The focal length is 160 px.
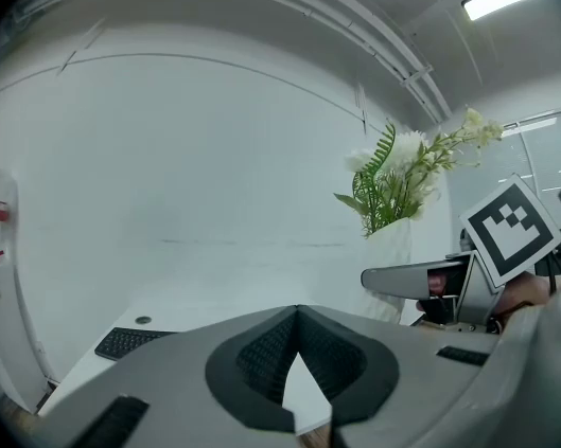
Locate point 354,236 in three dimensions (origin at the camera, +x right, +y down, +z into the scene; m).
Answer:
(0.576, 0.101, 1.161)

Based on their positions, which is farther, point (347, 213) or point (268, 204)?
point (347, 213)

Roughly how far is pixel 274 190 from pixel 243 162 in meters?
0.247

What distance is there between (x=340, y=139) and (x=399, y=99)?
206.2cm

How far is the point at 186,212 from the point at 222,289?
444 millimetres

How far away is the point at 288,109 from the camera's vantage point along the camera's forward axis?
41.62 inches

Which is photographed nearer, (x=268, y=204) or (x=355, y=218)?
(x=268, y=204)

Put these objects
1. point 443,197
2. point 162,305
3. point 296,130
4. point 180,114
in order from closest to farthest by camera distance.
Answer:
point 162,305 < point 180,114 < point 296,130 < point 443,197

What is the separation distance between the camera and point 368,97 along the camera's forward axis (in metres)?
1.500

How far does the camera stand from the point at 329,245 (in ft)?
3.493

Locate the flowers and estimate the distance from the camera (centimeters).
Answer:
(407, 180), 16.1 centimeters

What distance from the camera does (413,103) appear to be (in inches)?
71.04

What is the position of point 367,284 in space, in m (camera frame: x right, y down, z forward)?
(0.103, 0.074, 0.168)

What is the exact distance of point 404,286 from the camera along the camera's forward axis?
124 mm

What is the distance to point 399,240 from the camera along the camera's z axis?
165 millimetres

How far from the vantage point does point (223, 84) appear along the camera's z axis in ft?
2.925

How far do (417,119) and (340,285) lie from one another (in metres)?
3.201

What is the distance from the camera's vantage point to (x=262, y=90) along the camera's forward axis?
0.992 metres
